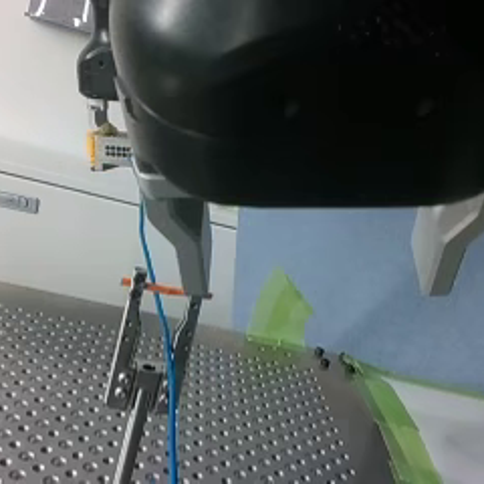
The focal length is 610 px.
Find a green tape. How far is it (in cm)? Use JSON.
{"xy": [283, 307], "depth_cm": 73.1}
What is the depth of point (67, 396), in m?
0.470
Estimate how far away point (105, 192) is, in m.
1.116
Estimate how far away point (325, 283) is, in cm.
99.4
